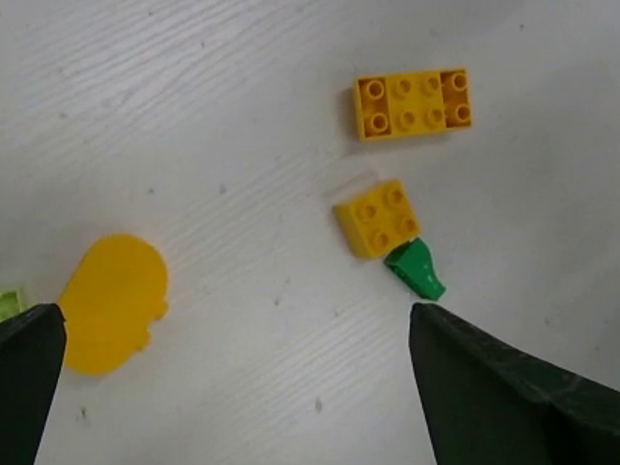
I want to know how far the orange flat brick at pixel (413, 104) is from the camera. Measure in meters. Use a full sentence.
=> From the lens, the orange flat brick at pixel (413, 104) is about 0.309 m away.
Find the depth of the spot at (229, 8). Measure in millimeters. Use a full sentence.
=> The estimated depth of the spot at (229, 8) from the camera is 294 mm.
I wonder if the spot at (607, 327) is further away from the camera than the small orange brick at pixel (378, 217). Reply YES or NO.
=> YES
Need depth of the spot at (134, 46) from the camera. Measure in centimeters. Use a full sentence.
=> The spot at (134, 46) lies at roughly 27.9 cm from the camera.
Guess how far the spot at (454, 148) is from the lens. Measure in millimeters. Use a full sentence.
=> The range from the camera to the spot at (454, 148) is 339 mm.
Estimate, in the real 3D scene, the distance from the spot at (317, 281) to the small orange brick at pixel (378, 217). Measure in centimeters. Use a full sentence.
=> The small orange brick at pixel (378, 217) lies at a distance from the spot at (317, 281) of about 4.6 cm.
